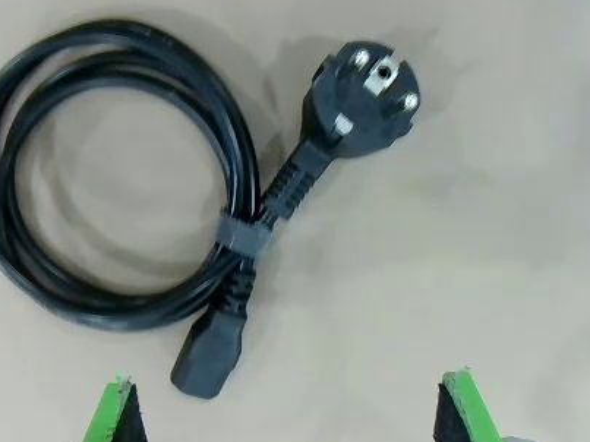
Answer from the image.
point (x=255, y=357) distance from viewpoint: 22.7 centimeters
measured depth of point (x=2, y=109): 19.5 centimeters
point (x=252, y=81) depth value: 20.0 centimeters
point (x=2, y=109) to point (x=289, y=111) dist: 11.9 centimeters
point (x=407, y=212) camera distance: 21.2 centimeters
